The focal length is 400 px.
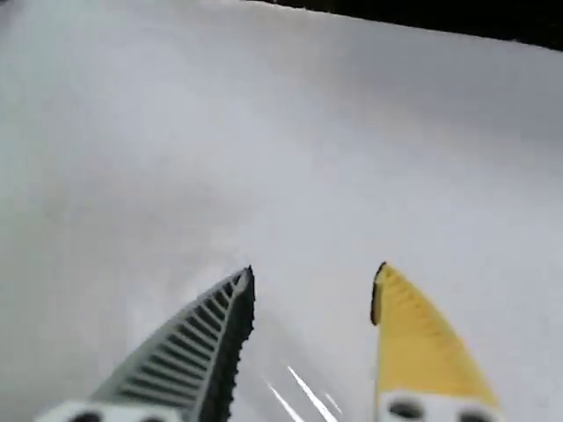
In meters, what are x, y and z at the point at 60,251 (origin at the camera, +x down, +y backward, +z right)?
(0.022, -0.216, -0.121)

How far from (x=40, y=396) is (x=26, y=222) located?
0.300 feet

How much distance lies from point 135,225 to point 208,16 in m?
0.15

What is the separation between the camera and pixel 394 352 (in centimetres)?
9.2

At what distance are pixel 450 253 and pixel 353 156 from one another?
0.08 metres

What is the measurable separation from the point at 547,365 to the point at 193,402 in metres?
0.21

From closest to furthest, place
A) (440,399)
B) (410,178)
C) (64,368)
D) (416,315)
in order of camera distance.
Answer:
1. (440,399)
2. (416,315)
3. (64,368)
4. (410,178)

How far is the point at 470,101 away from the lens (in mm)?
254

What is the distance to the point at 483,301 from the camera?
21.7 cm

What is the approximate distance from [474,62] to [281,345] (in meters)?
0.22

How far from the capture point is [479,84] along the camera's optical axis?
25.8 cm

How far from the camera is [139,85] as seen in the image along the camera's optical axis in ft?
0.81

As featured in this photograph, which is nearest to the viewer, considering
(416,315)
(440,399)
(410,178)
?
(440,399)

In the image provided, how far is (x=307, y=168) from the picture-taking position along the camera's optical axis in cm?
23.6

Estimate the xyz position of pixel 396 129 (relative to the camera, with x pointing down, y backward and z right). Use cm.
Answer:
(-5.0, -24.6, 7.0)

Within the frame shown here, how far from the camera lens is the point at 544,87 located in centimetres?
25.9

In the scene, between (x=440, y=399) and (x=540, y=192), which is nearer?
(x=440, y=399)

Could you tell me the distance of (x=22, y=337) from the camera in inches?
7.98

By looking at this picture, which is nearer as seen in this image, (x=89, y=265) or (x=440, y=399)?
(x=440, y=399)

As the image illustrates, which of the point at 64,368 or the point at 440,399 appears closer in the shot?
the point at 440,399

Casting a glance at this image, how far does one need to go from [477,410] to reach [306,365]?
13.6cm

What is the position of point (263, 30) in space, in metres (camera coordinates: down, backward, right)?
(-0.120, -0.264, -0.013)

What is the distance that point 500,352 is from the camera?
209mm
